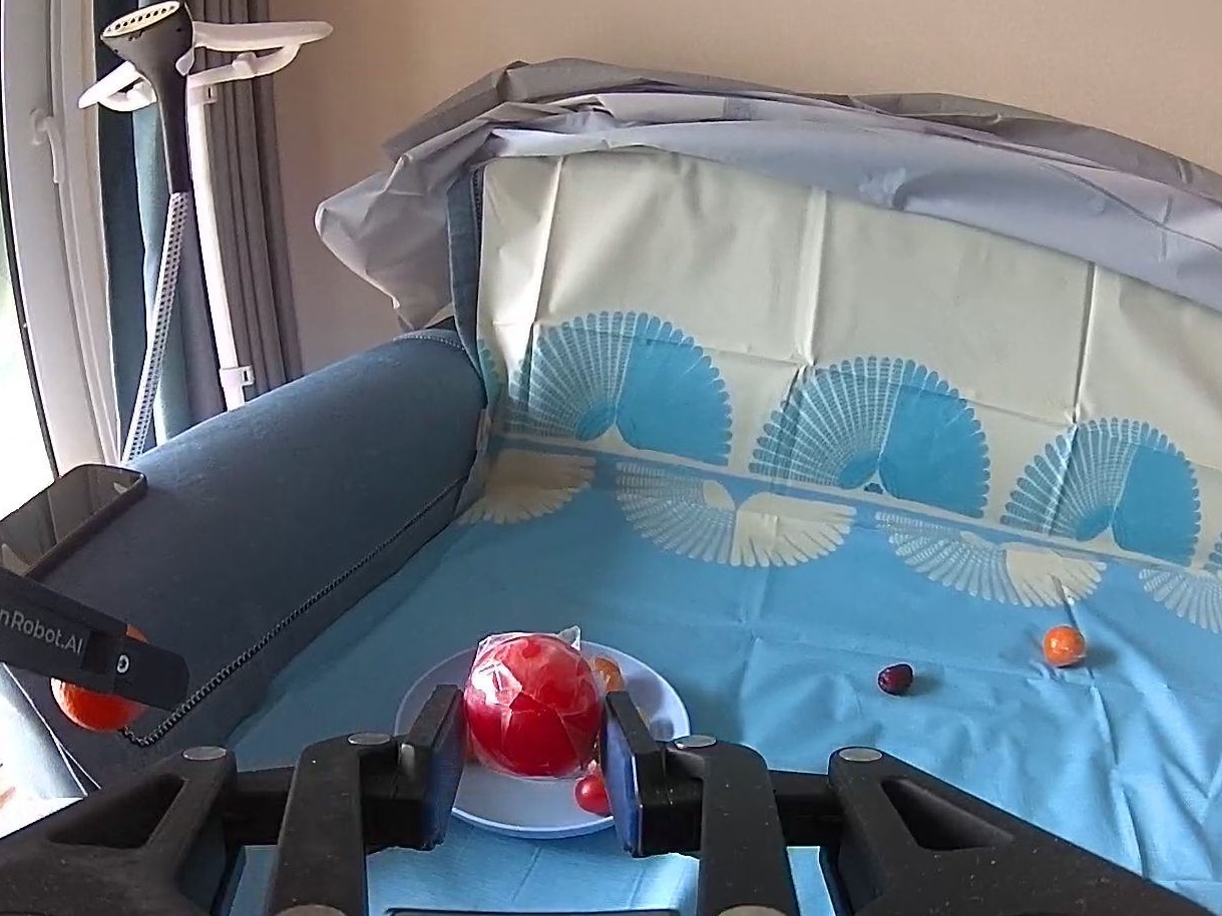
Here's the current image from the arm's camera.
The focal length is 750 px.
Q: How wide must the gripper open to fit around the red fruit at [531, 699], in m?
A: 0.024 meters
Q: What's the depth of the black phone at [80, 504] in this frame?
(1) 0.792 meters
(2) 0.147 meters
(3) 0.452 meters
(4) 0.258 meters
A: 3
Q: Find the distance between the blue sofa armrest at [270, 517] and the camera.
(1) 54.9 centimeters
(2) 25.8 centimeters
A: 1
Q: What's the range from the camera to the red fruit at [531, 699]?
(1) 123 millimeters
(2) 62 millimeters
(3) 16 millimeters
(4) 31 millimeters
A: 1
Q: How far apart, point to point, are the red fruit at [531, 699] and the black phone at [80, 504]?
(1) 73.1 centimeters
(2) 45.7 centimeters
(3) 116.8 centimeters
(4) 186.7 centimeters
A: 2
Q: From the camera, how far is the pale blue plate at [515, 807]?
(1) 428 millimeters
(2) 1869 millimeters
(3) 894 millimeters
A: 1
